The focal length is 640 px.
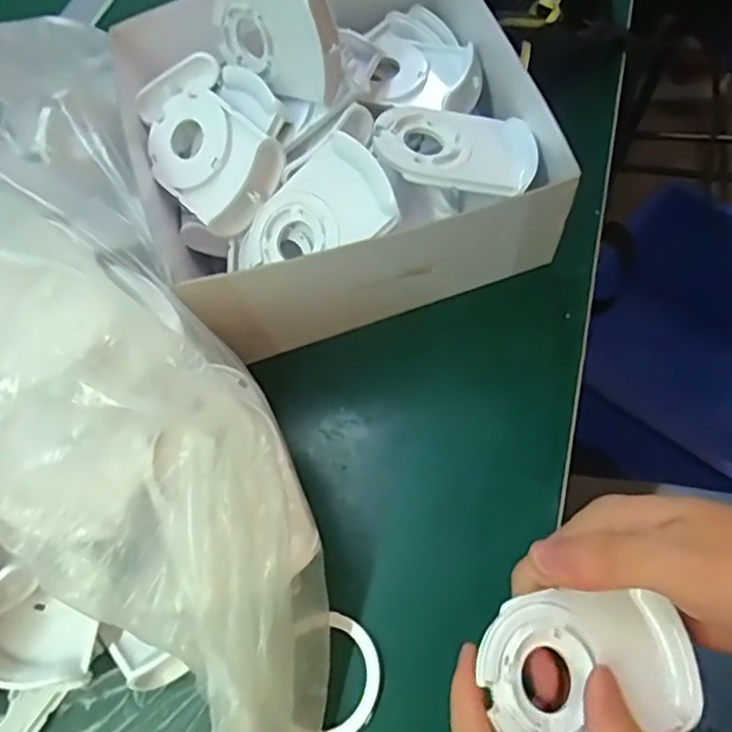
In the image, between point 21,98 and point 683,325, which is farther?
point 683,325

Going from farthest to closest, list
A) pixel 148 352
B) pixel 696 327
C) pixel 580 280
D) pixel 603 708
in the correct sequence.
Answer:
pixel 696 327 > pixel 580 280 > pixel 148 352 > pixel 603 708

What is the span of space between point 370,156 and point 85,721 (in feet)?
0.942

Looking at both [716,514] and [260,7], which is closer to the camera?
[716,514]

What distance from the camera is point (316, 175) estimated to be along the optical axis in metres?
0.318

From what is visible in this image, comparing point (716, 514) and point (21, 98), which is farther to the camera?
point (21, 98)

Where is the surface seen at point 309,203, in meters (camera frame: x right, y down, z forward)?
(-0.028, -0.083, 0.320)

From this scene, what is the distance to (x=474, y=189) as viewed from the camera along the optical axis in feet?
1.020

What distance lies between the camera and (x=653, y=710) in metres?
0.247

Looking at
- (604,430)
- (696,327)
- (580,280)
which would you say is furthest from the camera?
(696,327)

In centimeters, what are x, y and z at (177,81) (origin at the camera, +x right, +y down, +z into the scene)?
(-10.7, -16.3, 36.0)

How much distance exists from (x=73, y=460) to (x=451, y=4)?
12.71 inches

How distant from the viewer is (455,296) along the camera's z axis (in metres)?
0.379

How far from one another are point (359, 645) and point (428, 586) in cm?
4.0

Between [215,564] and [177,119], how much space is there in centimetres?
23.2

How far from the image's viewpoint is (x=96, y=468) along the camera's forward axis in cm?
26.6

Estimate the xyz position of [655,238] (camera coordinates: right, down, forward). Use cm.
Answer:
(51.8, -22.9, 108.9)

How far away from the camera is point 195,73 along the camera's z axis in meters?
0.356

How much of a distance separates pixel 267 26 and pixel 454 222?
14.7 centimetres

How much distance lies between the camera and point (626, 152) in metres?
1.312

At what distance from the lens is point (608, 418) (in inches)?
38.80

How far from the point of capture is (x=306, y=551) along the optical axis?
28.4cm

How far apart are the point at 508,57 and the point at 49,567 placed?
0.311 m
